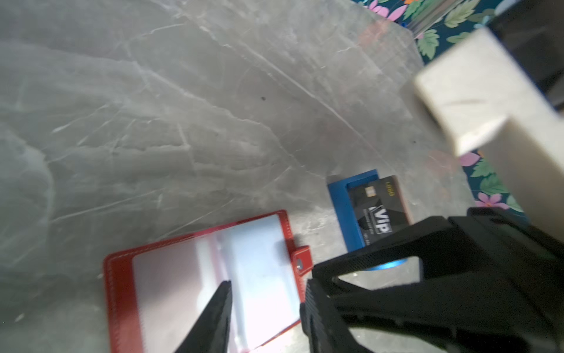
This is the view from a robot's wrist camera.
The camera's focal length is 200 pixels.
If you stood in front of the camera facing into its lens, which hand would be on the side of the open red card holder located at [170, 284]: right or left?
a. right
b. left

a. right

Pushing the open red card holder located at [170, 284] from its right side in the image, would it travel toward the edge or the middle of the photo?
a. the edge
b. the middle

a. the edge

